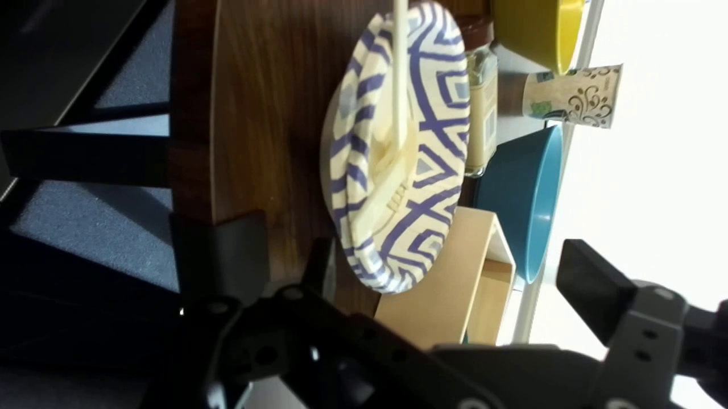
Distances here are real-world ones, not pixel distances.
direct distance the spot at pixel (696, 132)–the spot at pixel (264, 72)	49 inches
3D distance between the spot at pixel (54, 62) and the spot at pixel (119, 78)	6 inches
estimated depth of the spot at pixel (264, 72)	7 inches
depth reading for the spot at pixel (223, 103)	6 inches
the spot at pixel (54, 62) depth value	23 inches
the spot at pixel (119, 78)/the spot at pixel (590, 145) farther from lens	the spot at pixel (590, 145)
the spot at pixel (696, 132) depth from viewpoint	41 inches
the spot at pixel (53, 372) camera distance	40 inches
